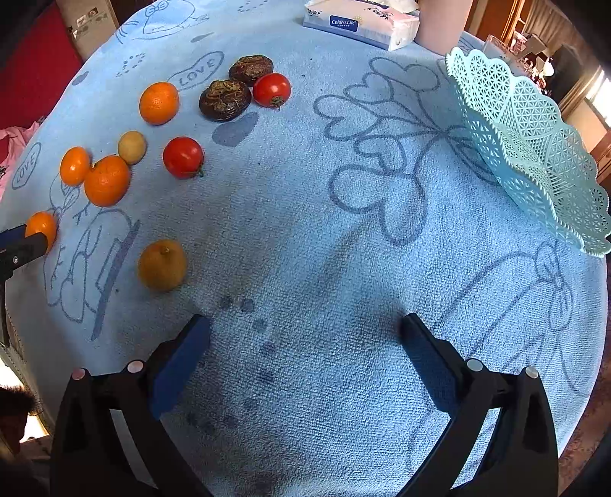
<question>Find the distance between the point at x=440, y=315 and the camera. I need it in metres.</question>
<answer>0.107 metres</answer>
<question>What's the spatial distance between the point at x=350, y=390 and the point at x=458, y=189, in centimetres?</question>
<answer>13.9 centimetres</answer>
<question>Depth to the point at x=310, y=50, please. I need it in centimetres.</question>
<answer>17.8 centimetres</answer>
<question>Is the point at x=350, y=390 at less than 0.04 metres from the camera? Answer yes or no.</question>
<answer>No</answer>
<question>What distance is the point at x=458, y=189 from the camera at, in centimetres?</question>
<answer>12.9 centimetres</answer>
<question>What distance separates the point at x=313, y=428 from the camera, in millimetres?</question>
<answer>90 millimetres</answer>
